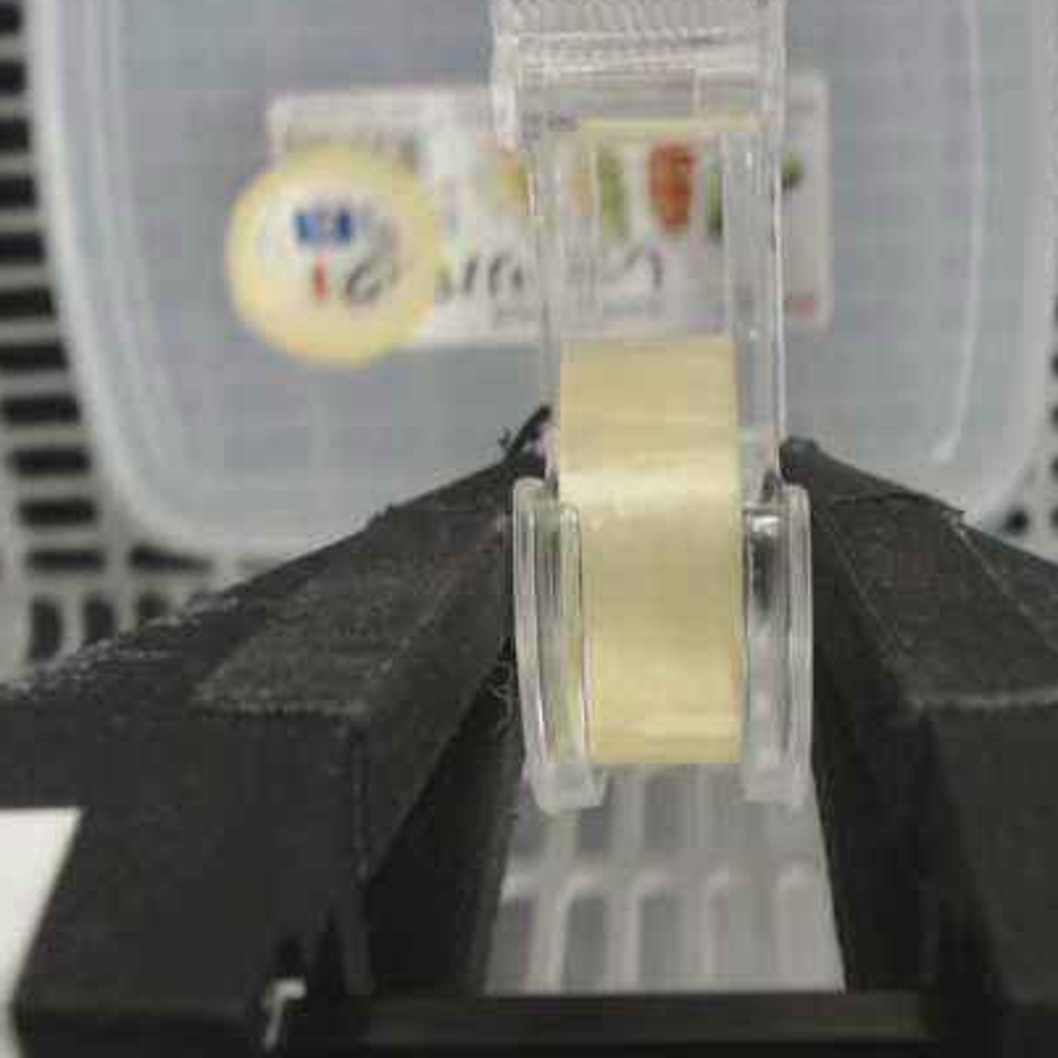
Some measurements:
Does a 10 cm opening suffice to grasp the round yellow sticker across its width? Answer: yep
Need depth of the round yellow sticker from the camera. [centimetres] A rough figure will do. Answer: 35
